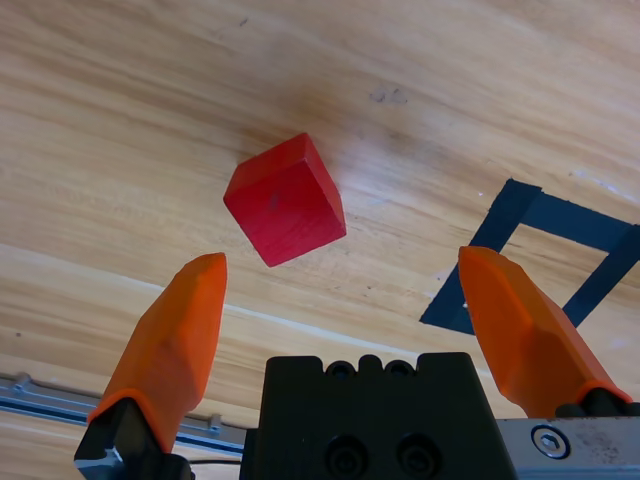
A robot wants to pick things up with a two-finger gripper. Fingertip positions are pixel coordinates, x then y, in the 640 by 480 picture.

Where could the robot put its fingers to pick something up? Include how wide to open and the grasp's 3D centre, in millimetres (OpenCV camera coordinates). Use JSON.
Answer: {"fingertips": [[213, 217], [364, 148]], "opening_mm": 83, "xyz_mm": [-16, -29, 193]}

